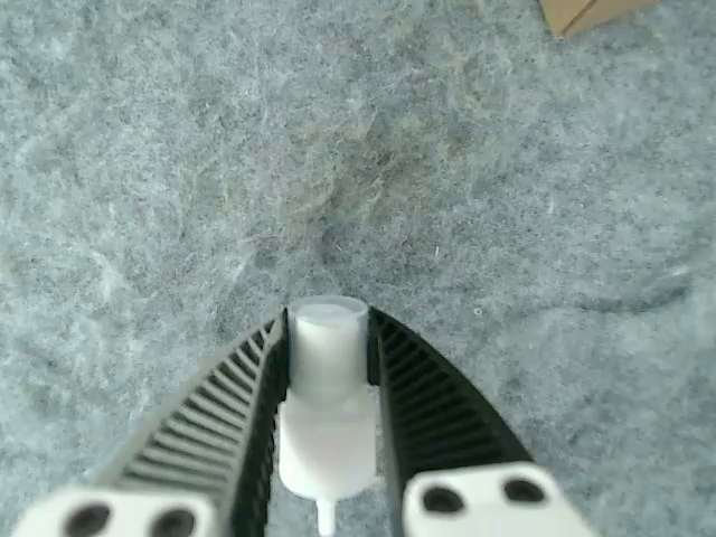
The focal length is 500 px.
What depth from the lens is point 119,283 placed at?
0.572 feet

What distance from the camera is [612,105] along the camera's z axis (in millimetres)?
169

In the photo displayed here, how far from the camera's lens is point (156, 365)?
0.572 feet

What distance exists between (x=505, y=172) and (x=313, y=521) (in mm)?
136

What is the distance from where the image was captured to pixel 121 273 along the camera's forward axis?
17.4 centimetres

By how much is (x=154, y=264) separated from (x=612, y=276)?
0.510ft

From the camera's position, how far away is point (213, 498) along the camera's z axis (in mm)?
76

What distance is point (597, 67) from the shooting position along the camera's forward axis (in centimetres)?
16.9

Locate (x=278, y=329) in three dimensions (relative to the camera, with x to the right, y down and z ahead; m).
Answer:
(-0.019, 0.014, 0.122)

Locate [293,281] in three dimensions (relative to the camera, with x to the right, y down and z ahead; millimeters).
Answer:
(-21, 3, 173)

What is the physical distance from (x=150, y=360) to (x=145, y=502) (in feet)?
0.363

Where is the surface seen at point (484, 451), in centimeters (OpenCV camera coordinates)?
(2.2, 3.0, 8.6)

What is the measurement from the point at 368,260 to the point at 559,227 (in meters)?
0.066

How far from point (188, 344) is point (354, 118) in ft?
0.314

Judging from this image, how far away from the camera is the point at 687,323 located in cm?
16.8

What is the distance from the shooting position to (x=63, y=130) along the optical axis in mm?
175

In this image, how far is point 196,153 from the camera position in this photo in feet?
0.566

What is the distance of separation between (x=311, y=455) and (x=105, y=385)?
90 millimetres
